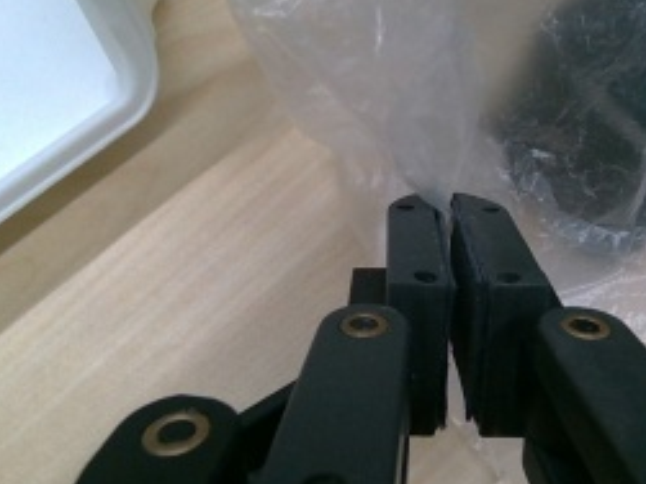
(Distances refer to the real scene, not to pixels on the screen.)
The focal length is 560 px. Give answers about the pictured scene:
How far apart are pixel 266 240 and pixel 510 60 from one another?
8.6 cm

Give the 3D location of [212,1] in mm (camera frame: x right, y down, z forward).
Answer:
(-34, -75, 181)

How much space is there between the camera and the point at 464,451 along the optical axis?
5.17 inches

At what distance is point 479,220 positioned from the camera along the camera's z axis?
0.098 meters

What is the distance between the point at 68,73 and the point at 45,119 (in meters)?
0.016

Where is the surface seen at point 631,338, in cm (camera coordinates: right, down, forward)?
(4.0, 1.2, 6.7)

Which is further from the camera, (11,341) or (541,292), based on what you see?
(11,341)

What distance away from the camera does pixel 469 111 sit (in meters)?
0.136

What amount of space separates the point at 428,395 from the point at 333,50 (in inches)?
3.40

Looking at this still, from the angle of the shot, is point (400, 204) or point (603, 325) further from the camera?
point (400, 204)

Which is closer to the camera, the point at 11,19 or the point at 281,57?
the point at 281,57

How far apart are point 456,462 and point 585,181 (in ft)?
0.260

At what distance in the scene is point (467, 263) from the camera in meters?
0.089

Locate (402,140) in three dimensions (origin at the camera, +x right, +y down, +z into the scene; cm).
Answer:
(1.8, -2.3, 12.5)

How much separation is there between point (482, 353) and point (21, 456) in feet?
0.382

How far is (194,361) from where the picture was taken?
0.145 m

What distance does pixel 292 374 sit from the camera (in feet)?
0.465

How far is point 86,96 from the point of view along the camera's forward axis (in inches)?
6.79

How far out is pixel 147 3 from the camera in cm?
16.9

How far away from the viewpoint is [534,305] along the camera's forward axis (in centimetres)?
7.7

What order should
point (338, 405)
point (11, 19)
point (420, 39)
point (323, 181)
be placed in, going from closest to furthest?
point (338, 405) < point (420, 39) < point (323, 181) < point (11, 19)

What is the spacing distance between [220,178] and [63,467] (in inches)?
3.15

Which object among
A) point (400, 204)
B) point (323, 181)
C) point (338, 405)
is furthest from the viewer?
point (323, 181)
